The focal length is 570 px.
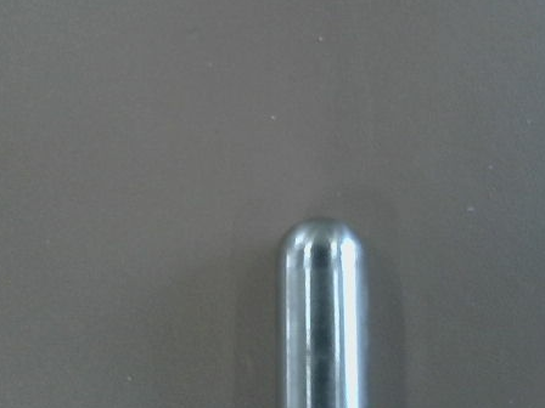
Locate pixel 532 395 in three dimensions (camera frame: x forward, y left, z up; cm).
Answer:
(15.9, -7.3, -5.4)

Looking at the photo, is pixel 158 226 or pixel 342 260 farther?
pixel 158 226

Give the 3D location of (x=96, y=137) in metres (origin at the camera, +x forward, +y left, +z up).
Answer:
(0.168, 0.052, 0.020)

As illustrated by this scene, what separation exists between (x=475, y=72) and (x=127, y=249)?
11.4cm

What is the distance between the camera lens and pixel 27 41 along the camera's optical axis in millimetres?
170

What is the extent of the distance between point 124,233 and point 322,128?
2.59 inches

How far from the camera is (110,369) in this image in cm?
16.6

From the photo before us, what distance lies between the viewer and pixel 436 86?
16.3 cm

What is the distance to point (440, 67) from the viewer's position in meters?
0.163

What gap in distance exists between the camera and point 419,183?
16.3 centimetres

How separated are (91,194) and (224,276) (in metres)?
0.046

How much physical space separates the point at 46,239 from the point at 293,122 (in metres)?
0.080

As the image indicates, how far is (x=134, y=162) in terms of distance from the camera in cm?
16.7

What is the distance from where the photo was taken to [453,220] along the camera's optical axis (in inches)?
6.37

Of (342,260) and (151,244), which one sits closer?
(342,260)

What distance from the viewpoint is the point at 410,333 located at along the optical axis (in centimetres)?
16.1

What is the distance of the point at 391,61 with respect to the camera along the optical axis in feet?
0.539

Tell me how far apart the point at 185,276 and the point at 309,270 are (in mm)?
40

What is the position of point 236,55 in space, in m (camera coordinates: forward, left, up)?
(0.167, 0.011, 0.044)
